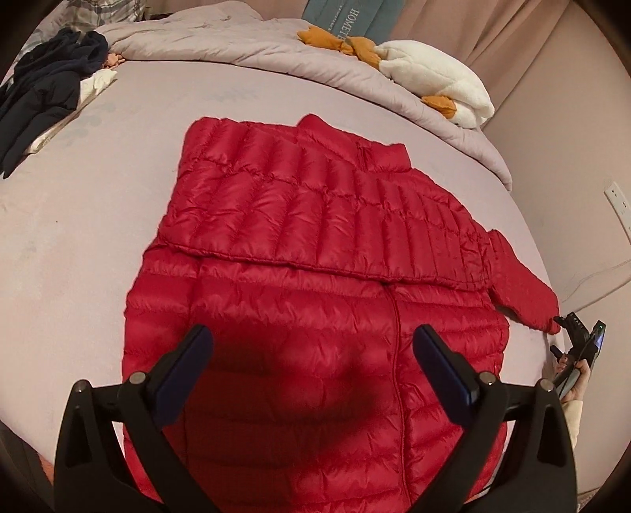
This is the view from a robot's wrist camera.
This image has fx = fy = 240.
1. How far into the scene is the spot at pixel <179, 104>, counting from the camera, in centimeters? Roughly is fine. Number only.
31
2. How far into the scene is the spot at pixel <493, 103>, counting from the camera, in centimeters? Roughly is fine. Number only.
99
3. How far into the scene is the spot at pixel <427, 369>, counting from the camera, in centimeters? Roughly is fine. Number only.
9
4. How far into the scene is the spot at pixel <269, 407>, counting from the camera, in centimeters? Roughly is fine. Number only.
14
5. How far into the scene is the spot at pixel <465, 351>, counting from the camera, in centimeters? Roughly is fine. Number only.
21
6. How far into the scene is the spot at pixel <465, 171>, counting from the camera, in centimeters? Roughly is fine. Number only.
56
